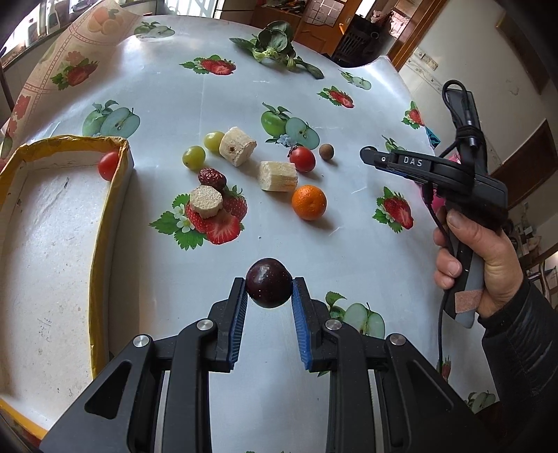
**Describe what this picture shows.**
A gripper holds a dark round item above a table with a fruit-print cloth, where small round items and pale chunks lie near a tray, while a hand at the right holds another gripping device.

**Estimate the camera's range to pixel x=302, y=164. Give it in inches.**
I'd estimate 9.7 in.

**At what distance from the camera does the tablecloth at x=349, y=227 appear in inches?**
It's 9.4 in away.

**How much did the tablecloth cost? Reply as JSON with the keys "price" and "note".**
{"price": null, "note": "The photo does not show what the tablecloth cost."}

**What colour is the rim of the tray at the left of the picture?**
Yellowish brown

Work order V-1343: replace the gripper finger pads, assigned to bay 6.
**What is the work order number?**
The work order number is V-1343.

